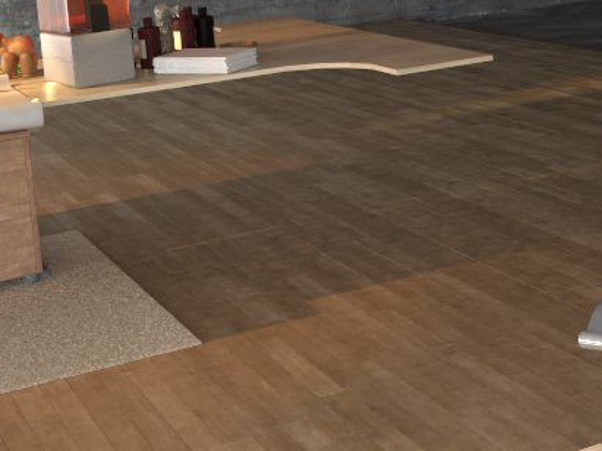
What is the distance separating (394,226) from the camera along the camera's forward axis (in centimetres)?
517

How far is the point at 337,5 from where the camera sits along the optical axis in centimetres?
1157

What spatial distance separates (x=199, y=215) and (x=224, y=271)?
83 cm

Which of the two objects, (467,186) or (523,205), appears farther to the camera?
(467,186)

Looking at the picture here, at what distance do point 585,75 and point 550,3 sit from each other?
462 cm

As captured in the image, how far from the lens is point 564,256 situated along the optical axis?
15.0ft

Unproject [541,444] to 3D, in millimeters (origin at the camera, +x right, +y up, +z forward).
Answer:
(585, -526, 3225)

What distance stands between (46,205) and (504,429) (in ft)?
10.7

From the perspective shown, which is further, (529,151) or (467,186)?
(529,151)

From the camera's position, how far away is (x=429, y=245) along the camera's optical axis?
4882mm

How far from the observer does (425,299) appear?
4.31 meters

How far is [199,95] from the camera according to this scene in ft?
28.1

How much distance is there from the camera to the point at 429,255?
476cm

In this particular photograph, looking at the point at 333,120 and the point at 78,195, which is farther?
the point at 333,120

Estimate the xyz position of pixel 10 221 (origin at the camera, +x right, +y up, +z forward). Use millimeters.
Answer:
(-1022, 24, 4779)

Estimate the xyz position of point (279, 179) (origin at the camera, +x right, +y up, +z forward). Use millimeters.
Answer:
(-102, 216, 6120)

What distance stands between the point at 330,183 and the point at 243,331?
184 centimetres

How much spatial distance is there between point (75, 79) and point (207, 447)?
1567 millimetres

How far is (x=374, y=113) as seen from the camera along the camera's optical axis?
7.45m

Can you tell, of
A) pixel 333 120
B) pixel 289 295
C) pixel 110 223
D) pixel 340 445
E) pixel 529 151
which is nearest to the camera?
pixel 340 445

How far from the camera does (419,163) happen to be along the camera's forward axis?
616 cm

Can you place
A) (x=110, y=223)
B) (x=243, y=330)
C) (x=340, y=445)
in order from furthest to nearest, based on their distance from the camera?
(x=110, y=223)
(x=243, y=330)
(x=340, y=445)

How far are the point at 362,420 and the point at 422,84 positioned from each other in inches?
198
